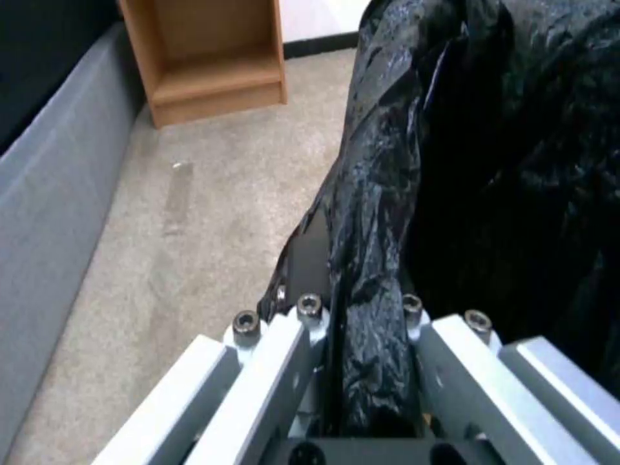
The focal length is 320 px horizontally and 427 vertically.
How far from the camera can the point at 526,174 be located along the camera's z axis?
17.7cm

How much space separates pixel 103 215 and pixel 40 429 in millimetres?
353

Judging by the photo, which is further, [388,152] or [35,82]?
[35,82]

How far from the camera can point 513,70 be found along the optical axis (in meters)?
0.160

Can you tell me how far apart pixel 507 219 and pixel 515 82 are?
60 mm

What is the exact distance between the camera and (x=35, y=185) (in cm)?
48.6

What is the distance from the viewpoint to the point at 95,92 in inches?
28.62

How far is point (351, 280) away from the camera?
99 mm

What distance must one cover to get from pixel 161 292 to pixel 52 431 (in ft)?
0.646

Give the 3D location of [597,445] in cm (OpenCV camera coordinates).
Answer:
(5.6, 3.1, 6.1)

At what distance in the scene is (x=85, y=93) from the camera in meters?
0.677

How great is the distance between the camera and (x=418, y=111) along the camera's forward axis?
121 mm

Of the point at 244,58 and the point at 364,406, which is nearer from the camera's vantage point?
the point at 364,406

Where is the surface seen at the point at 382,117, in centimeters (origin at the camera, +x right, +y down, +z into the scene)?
(2.7, -3.2, 11.7)

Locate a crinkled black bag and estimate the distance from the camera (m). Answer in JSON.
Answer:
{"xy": [453, 162], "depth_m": 0.177}

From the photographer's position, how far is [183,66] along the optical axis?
107.3 centimetres

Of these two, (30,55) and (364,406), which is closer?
(364,406)

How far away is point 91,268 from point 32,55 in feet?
1.034
